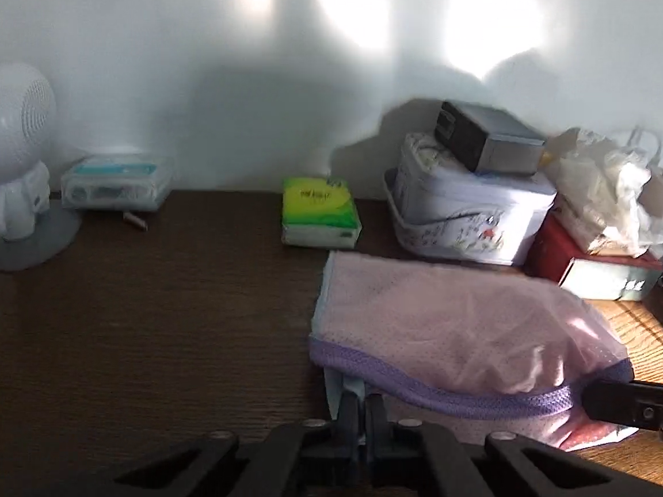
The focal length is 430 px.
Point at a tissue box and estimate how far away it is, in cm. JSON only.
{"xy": [320, 210], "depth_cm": 25.3}
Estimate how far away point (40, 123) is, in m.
0.20
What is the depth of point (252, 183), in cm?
29.4
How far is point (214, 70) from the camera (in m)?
0.26
